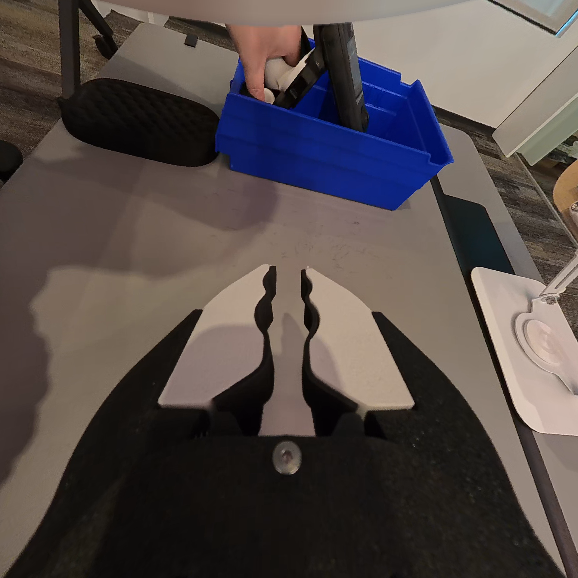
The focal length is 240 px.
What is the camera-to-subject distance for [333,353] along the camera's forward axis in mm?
76

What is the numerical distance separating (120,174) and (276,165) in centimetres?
19.0

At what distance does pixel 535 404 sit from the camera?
0.293m

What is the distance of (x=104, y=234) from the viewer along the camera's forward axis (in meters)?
0.253

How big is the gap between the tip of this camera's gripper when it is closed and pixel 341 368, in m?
0.080

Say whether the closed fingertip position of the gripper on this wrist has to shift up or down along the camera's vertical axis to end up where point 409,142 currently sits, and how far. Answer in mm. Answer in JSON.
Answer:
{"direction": "up", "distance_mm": 226}

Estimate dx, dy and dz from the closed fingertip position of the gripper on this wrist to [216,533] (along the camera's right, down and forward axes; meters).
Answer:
(-0.011, 0.050, -0.103)

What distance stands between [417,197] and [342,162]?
200 millimetres

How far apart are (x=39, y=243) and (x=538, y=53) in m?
3.675

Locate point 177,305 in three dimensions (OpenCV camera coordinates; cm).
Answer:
(-11.0, 1.6, 24.0)

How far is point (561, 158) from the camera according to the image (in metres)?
2.642

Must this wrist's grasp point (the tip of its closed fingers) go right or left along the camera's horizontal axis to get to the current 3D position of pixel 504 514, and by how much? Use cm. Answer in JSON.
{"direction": "right", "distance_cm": 4.1}

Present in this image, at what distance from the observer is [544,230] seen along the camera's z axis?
6.674 feet

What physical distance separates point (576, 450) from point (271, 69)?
57.3cm

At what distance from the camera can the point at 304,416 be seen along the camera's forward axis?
225 millimetres

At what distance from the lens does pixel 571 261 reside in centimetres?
29.4

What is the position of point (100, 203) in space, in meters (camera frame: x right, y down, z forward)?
(-0.208, -0.095, 0.267)

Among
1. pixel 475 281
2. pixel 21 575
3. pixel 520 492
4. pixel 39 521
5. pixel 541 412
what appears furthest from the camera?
pixel 475 281

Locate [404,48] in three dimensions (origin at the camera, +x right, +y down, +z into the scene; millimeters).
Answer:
(1005, -2093, 2106)

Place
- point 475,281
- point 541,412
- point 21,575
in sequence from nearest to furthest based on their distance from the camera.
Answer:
point 21,575
point 541,412
point 475,281

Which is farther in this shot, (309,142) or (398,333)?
(309,142)

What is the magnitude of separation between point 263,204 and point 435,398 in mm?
310

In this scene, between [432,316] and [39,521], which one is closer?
[39,521]

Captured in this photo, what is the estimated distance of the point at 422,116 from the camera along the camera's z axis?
0.373m

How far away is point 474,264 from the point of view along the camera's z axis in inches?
15.34

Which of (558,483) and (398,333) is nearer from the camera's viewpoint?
(398,333)

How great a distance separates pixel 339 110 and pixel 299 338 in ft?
0.860
